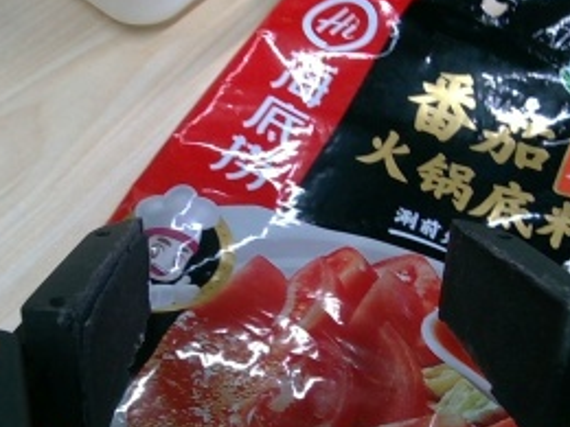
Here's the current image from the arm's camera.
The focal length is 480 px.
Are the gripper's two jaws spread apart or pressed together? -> The two jaws are spread apart, with a gap between them.
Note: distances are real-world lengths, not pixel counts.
Checking: how far is point (450, 211) from point (229, 255)? -> Around 71 millimetres.
What's the z-distance of point (347, 117) from the camera? -> Around 164 millimetres.
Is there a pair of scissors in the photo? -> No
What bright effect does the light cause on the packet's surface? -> Shiny white glare spots
Say the depth of the glossy red-and-black foil soup-base packet at (404, 211). -> Around 152 millimetres.
How long would a straight line from the glossy red-and-black foil soup-base packet at (404, 211) to point (408, 12) be? -> Around 81 millimetres.
